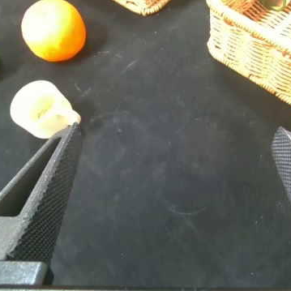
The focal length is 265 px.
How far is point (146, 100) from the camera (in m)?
0.293
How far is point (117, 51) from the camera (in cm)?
32.8
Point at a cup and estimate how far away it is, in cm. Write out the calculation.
Position in the image: (42, 108)
Endpoints: (24, 129), (62, 94)
Size in pixels = √((62 − 24)² + (129 − 94)²) = 52 px
Real size ≈ 5.4 cm
Distance = focal length × real size ÷ size in pixels = 265 × 5.4 ÷ 52 = 27.5 cm
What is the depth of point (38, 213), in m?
0.086
